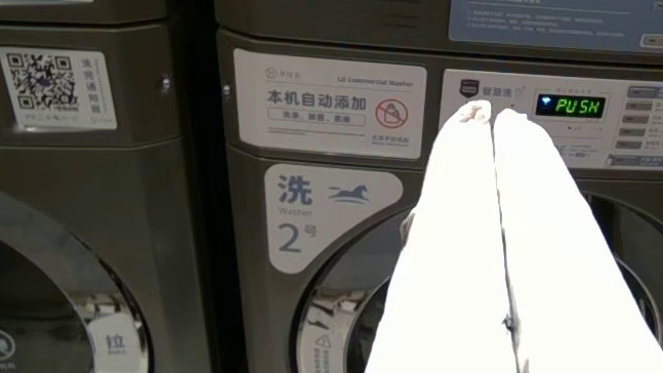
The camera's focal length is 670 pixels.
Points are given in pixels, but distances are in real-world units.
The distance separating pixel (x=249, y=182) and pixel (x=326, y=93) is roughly 142 mm.
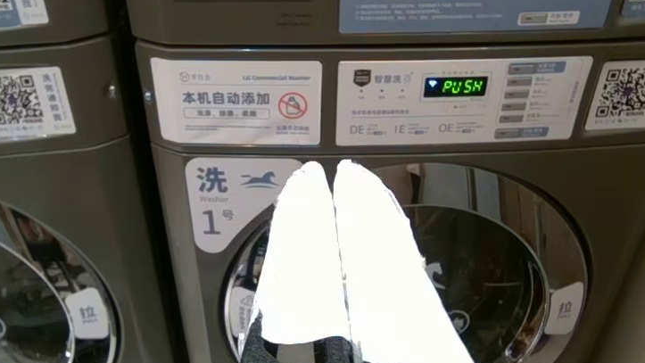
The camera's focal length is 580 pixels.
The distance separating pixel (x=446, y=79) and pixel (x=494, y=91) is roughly 57 mm.
